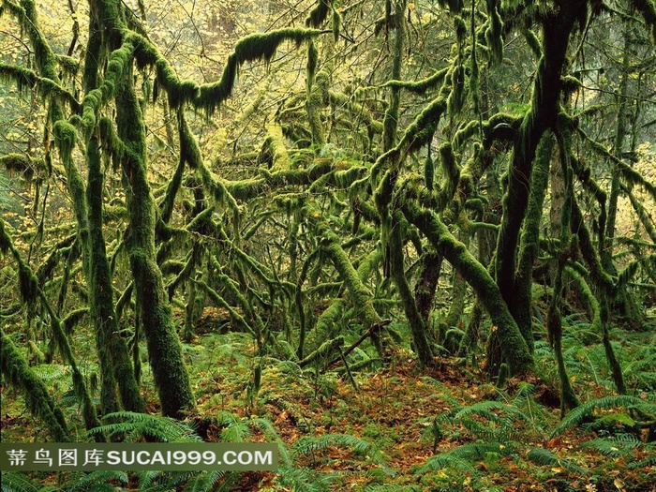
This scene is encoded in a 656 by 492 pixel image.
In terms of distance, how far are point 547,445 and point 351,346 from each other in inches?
133

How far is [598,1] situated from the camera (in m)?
5.62

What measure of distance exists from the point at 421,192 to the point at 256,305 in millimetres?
4259

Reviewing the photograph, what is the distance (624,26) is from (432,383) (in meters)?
10.1

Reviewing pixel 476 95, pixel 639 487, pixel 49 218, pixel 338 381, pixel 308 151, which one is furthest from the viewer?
pixel 49 218

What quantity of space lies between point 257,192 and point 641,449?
6.91 metres

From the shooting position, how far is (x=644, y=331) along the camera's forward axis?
11.9 meters

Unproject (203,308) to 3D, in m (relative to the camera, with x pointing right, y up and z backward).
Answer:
(-2.79, -1.41, -12.37)

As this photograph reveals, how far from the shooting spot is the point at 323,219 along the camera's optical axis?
9945 millimetres

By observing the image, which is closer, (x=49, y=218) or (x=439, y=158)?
(x=439, y=158)

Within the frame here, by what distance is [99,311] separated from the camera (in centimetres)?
562

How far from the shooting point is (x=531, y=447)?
5.29 metres

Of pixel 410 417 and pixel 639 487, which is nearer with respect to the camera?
pixel 639 487

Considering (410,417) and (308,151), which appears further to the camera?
(308,151)

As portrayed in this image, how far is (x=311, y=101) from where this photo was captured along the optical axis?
34.3 feet

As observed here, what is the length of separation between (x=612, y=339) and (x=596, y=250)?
3.84 m

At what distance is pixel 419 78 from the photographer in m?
12.7

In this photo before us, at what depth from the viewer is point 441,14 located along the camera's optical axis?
31.5ft

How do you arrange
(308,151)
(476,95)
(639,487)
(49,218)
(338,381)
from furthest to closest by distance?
(49,218) → (308,151) → (338,381) → (476,95) → (639,487)

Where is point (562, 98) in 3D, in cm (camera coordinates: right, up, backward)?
(296, 186, -695)

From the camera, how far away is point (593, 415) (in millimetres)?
5871

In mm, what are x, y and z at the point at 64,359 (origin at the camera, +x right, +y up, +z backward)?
(-2886, -1240, -6016)

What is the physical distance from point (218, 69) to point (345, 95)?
3935mm
